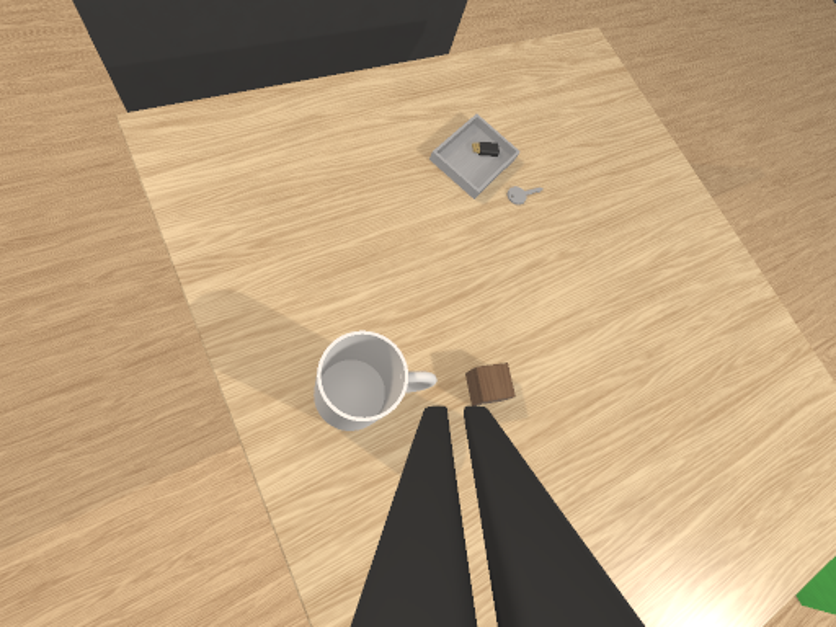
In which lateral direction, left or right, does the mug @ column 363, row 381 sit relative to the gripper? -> left
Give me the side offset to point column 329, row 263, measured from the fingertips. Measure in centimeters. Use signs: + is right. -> -11.2
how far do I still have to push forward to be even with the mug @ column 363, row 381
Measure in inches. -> 12.4
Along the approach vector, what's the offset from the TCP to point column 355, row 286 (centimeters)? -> 37.8
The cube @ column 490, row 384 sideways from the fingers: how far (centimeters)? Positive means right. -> 6.4
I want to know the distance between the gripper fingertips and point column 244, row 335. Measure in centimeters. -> 38.1
